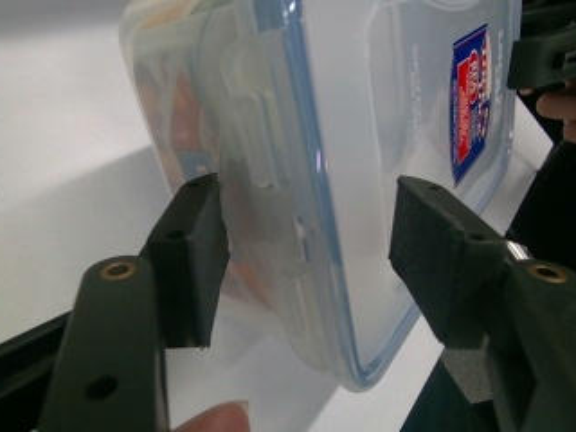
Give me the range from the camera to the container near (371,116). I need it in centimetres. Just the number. 12.0
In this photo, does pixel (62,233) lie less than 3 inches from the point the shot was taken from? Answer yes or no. No
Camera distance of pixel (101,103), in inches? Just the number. 6.4
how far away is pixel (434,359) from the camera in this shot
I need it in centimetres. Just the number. 21.2
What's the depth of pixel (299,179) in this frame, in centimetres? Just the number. 9.5
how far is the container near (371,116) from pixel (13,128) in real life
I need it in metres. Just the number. 0.127
